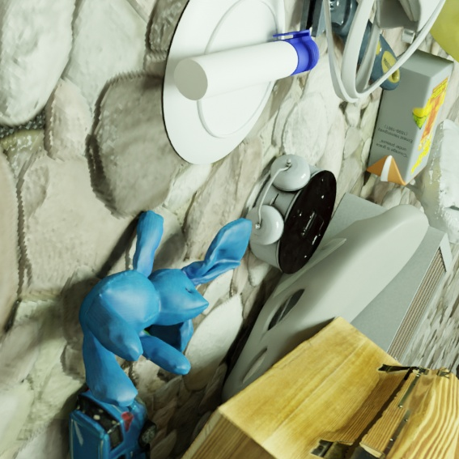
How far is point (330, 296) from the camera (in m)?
0.677
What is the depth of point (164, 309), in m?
0.428
